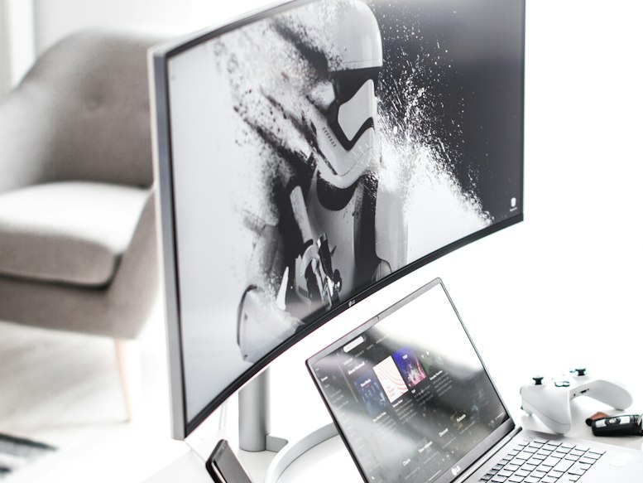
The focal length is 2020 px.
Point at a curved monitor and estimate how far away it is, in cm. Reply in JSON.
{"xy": [329, 156], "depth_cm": 204.4}
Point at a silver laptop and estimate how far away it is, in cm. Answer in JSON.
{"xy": [470, 447], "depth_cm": 216.4}
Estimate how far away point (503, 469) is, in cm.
214.4
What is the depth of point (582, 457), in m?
2.179
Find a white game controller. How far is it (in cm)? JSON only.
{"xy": [563, 393], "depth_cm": 226.7}
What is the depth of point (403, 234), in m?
2.221
